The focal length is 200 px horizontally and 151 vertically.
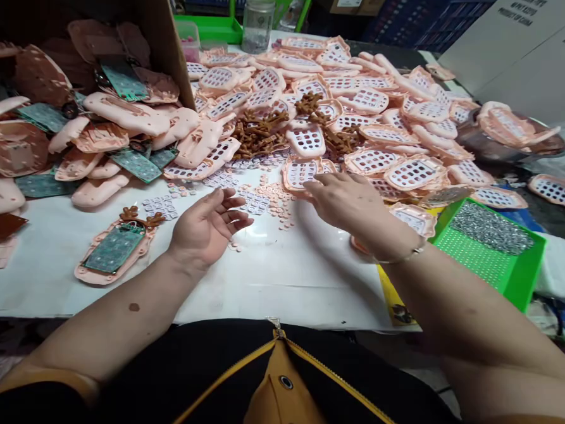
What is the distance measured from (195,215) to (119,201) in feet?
0.62

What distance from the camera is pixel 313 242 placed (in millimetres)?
340

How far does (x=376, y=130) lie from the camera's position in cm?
42.8

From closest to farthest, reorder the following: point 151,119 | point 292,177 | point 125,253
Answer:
1. point 125,253
2. point 151,119
3. point 292,177

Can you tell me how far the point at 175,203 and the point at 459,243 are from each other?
1.546 ft

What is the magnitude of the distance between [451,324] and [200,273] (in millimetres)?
251

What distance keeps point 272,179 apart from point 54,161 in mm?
350

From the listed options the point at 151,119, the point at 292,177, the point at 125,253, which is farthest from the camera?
the point at 292,177

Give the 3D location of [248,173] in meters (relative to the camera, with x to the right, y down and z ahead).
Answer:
(-0.064, -0.094, 0.363)

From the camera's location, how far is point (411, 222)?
1.144 feet

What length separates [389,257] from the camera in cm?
25.9

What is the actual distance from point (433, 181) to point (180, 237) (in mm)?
434

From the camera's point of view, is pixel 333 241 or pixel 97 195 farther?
pixel 333 241

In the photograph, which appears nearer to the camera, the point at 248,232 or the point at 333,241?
the point at 248,232

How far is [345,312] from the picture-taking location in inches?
12.15

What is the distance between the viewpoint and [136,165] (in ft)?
0.89

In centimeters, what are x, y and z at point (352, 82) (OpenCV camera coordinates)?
(13.4, -33.7, 41.7)

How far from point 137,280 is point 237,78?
46.5cm

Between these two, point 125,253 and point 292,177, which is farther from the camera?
point 292,177

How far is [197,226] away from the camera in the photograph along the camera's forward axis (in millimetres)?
198

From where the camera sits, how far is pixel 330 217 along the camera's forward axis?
30.7cm

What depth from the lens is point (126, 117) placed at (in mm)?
242

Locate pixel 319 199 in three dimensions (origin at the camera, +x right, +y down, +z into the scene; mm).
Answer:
(53, -25, 322)
